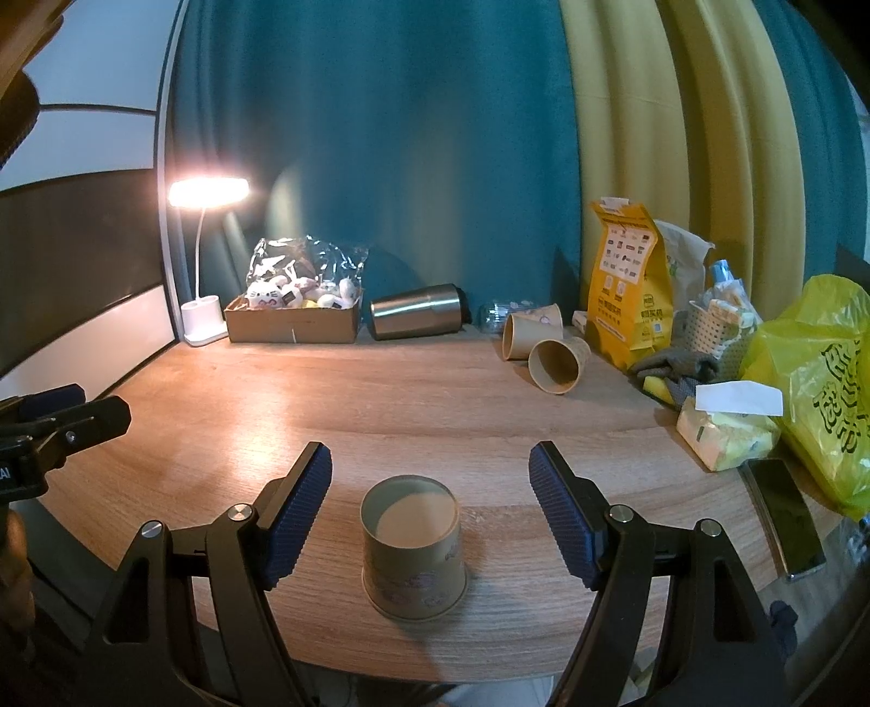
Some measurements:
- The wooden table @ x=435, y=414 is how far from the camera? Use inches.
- about 15.2 in
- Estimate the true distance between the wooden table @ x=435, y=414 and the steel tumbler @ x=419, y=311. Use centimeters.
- about 22.8 cm
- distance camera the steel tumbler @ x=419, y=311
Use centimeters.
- about 56.2 cm
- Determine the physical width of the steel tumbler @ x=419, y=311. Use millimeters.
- about 81 mm
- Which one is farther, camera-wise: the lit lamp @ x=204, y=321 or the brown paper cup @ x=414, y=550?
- the lit lamp
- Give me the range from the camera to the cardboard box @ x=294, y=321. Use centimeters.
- about 54.3 cm
